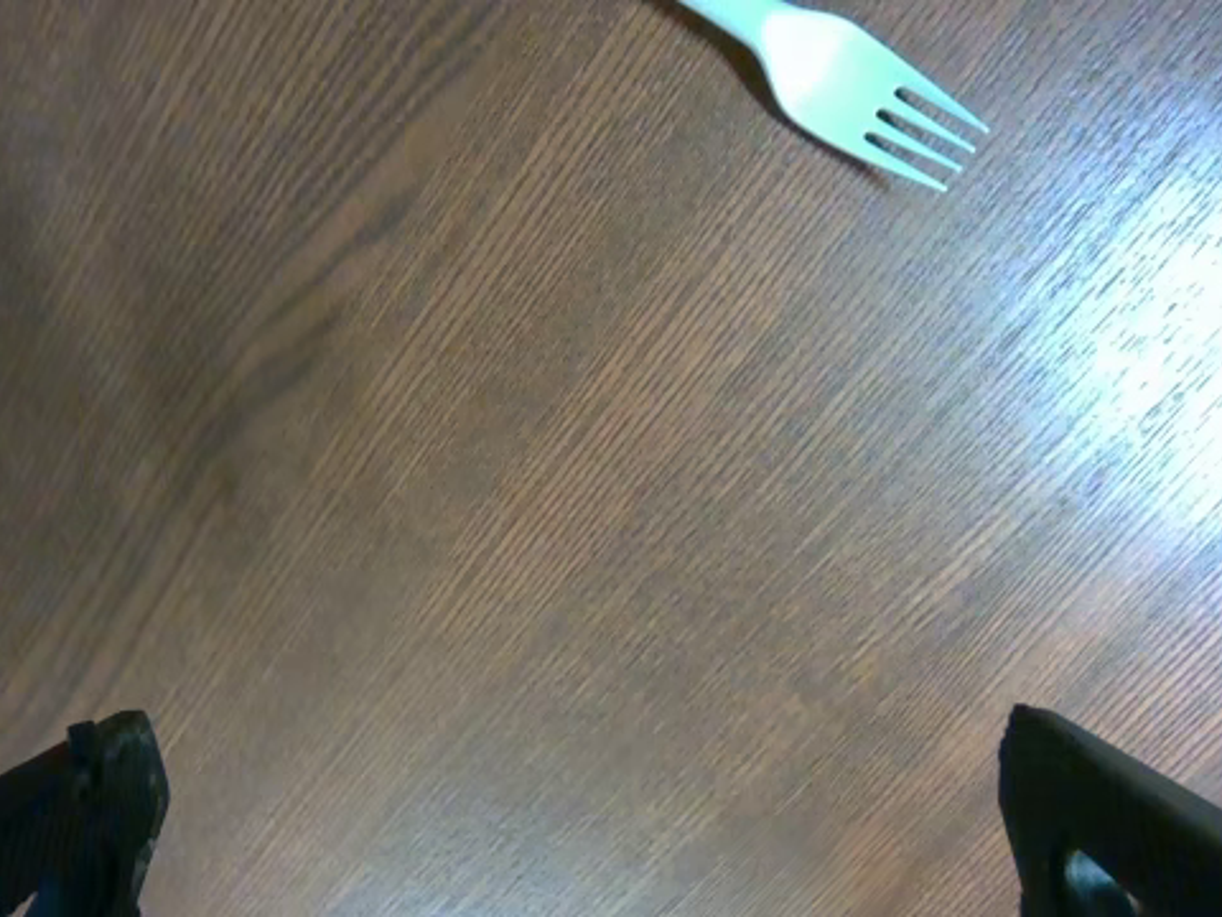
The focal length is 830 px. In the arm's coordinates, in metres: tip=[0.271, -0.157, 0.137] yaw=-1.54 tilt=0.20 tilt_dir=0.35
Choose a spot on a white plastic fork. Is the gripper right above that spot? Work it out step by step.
White plastic fork: at (841, 80)
Spot straight below the gripper: (595, 456)
Gap right in the image ≈ 0.060 m
Gap up in the image ≈ 0.098 m
Image right, in the arm's axes = (cos(yaw), sin(yaw)) = (cos(-1.54), sin(-1.54)) = (0.031, -1.000)
Image up, in the arm's axes = (-sin(yaw), cos(yaw)) = (1.000, 0.031)
Move = gap right * image right + gap up * image up = 0.060 * (0.031, -1.000) + 0.098 * (1.000, 0.031) = (0.100, -0.057) m
Goal = tip + move = (0.271, -0.157) + (0.100, -0.057) = (0.371, -0.214) m
Length of the move = sqrt(0.100^2 + (-0.057)^2) = 0.115 m
Lined up (within 0.02 m)? 0.115 >= 0.02, so no
